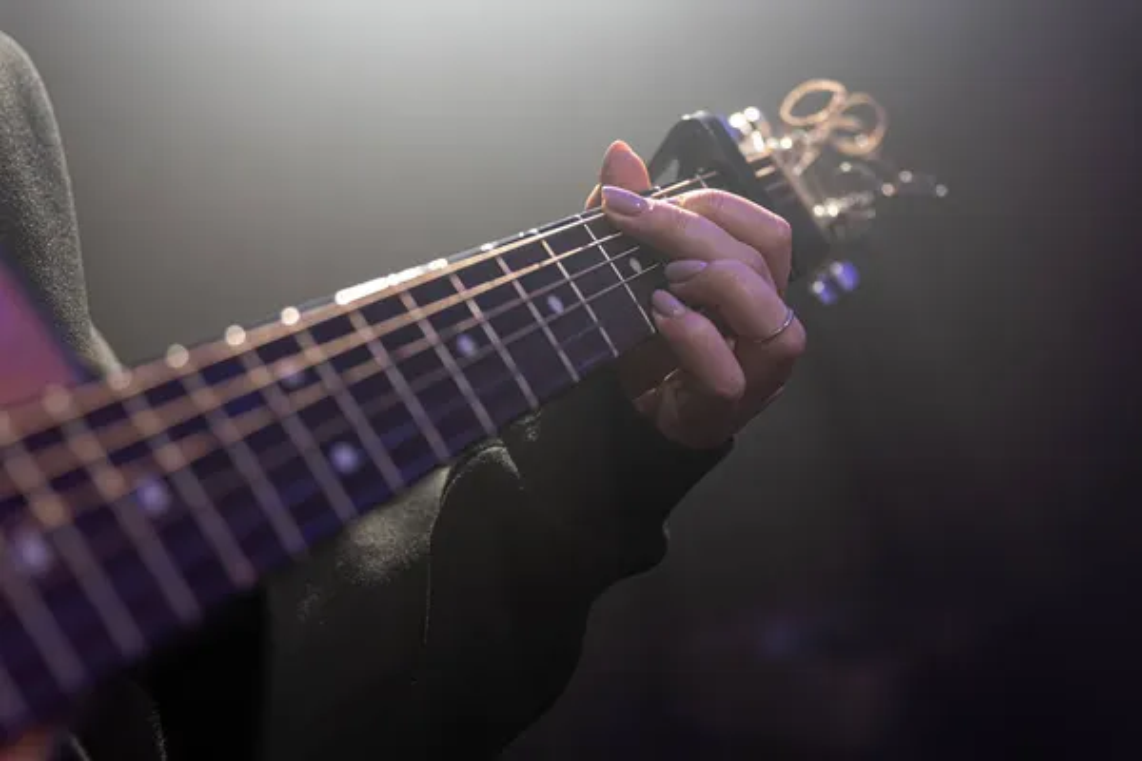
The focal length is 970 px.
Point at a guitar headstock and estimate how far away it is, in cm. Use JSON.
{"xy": [830, 168], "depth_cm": 49.2}
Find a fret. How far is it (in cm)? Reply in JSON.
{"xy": [137, 531], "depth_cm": 20.6}
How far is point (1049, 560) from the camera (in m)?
0.57
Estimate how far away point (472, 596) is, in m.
0.36
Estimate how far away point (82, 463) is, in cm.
20.6
